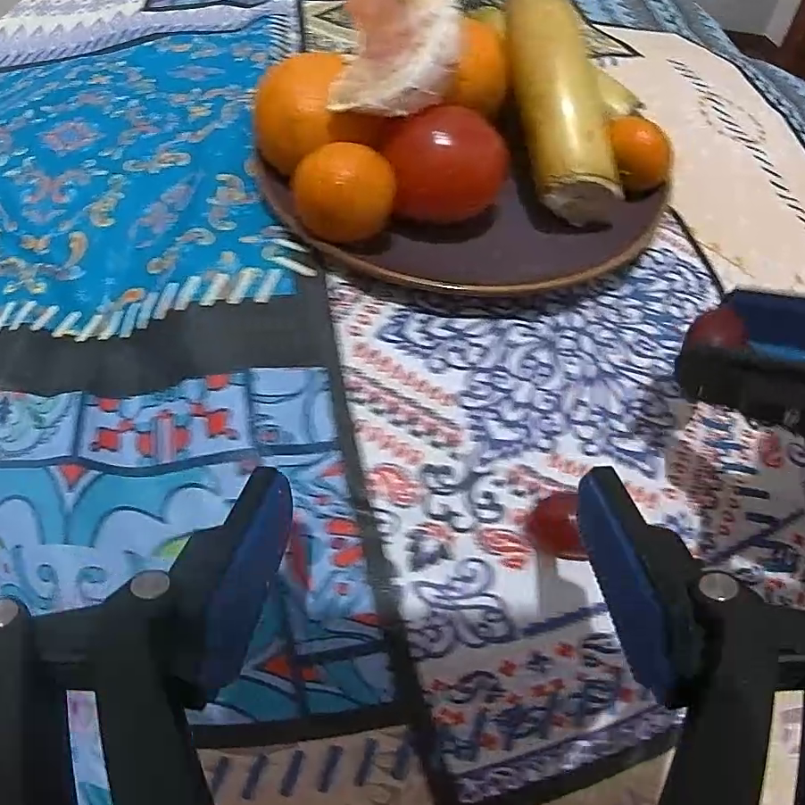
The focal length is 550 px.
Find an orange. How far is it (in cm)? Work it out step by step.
Location: (344, 191)
Opposite edges: (290, 193), (395, 193)
Apparent span = 395 - 290 = 105 px
Physical span: about 3.7 cm
Distance from the camera = focal length * physical span / apparent span = 550 * 3.7 / 105 = 19.4 cm
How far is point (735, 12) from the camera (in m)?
1.59
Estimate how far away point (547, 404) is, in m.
0.18
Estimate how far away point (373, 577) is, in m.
0.14
